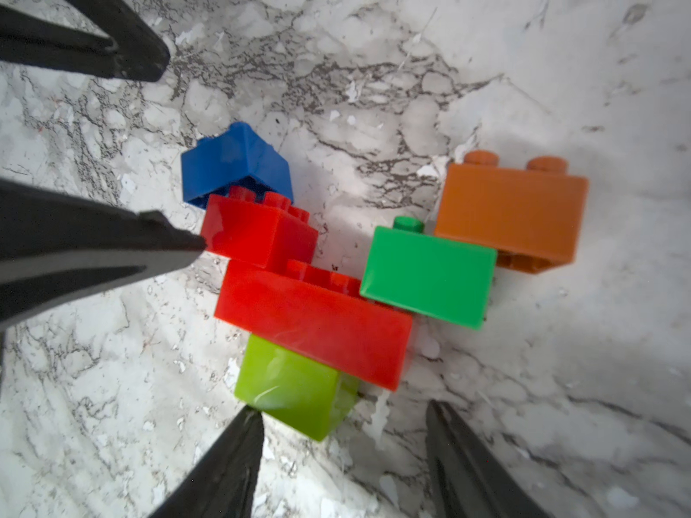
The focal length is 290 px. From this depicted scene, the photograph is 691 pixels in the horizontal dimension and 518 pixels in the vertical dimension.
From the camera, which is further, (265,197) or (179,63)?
(179,63)

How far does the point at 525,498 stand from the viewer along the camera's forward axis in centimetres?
6.2

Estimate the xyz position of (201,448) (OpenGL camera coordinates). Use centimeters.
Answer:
(-6.5, -7.9, -12.8)

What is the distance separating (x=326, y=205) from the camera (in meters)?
0.124

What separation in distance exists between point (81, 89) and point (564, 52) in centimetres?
28.0

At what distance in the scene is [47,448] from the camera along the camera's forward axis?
0.161m

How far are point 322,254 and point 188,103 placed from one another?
11.8 centimetres

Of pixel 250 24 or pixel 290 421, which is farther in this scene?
pixel 250 24

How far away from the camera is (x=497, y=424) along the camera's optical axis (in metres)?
0.094

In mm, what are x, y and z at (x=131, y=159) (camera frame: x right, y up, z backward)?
(-128, 55, -169)

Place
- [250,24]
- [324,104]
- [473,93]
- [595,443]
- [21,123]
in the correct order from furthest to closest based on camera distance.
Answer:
[21,123] > [250,24] > [324,104] > [473,93] > [595,443]

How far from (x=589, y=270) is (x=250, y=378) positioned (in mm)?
111

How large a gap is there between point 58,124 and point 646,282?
328 mm

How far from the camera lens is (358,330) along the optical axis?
0.270ft

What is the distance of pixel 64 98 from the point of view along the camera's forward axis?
20.2 centimetres

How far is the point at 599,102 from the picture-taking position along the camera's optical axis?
9.7 centimetres

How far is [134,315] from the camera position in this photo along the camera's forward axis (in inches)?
5.99

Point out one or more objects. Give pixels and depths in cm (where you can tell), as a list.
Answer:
- small red brick (257,233): 9.4 cm
- lime-green brick (288,385): 8.9 cm
- longer red brick (315,318): 8.7 cm
- orange brick (513,210)
- blue brick (235,161)
- dark green brick (427,277): 7.8 cm
